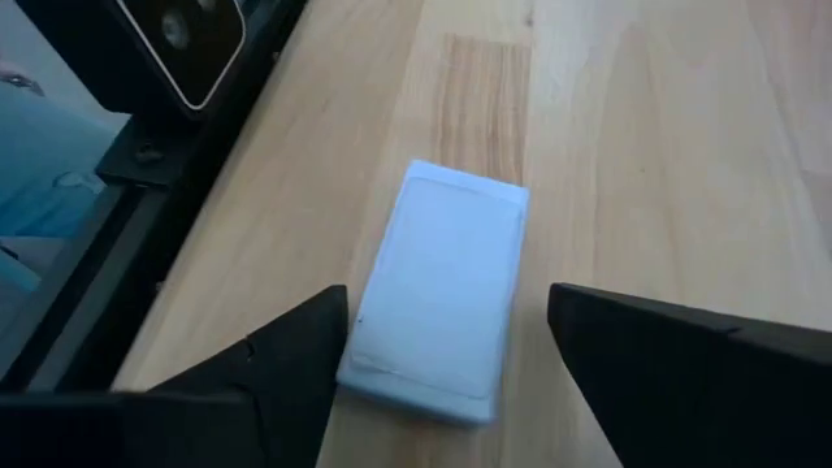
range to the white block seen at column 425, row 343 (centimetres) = 9.1
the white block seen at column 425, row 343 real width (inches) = 1.3
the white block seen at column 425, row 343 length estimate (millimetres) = 59
